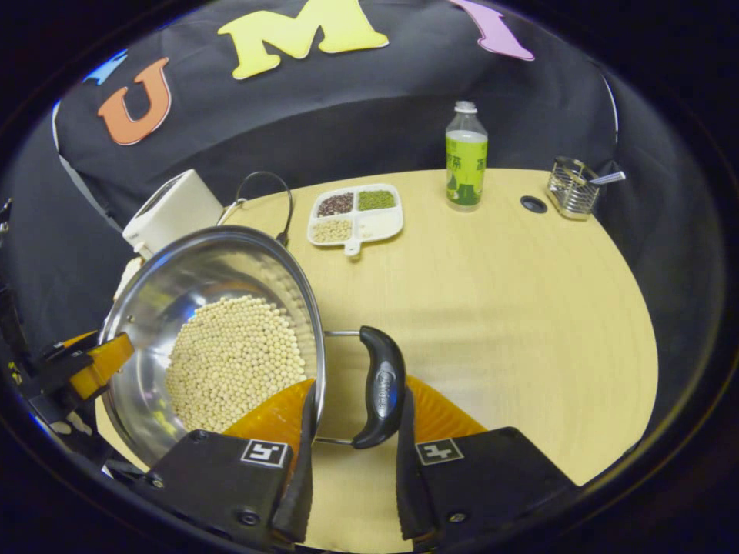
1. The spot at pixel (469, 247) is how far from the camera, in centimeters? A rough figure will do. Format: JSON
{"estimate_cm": 35}
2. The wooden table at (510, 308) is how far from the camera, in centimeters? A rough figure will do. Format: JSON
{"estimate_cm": 28}
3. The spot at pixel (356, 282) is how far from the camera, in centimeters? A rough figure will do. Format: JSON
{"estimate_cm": 34}
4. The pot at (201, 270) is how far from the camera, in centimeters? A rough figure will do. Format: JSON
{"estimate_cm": 22}
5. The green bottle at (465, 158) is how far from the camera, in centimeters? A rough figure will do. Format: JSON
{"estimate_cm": 30}
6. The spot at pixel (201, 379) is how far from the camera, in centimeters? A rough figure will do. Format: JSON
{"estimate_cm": 19}
